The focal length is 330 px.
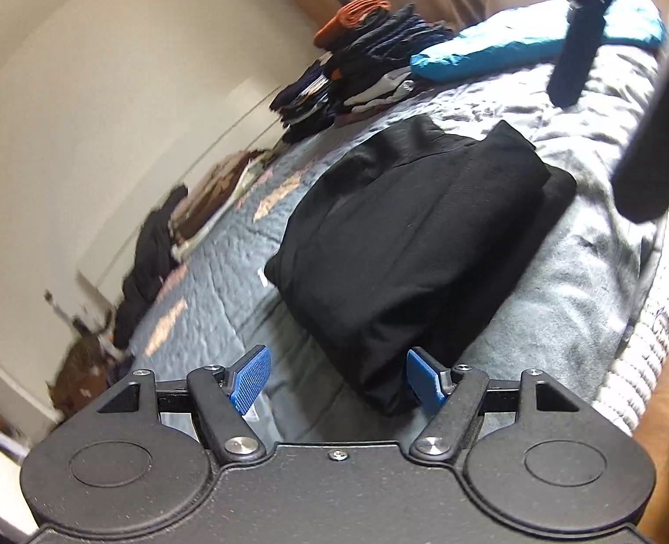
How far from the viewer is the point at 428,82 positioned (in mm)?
627

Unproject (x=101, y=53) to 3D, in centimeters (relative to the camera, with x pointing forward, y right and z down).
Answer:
(125.9, -141.1, -131.7)

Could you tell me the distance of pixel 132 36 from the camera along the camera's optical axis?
131.2cm

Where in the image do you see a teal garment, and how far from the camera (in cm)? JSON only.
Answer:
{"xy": [525, 45], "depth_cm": 37.6}

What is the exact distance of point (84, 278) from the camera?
4.982 ft

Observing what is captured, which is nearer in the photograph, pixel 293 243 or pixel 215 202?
pixel 293 243

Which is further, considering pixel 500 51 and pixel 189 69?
pixel 189 69

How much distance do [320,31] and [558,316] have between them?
3.090 ft

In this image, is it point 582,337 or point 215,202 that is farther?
point 215,202

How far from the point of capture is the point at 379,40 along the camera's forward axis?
651 millimetres

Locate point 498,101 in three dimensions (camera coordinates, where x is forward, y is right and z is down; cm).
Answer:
(37.8, 23.1, -24.2)

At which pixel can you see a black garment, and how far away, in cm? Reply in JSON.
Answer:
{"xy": [417, 246], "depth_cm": 18.9}

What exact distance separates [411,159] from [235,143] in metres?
1.71

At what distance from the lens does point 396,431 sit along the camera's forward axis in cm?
19.5

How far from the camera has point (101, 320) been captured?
62.96 inches

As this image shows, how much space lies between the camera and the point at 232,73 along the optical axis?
5.371ft

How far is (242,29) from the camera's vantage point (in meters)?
1.59

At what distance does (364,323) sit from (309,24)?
230.1cm

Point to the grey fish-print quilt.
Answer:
[225,299]

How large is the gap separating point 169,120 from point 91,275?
3.234ft
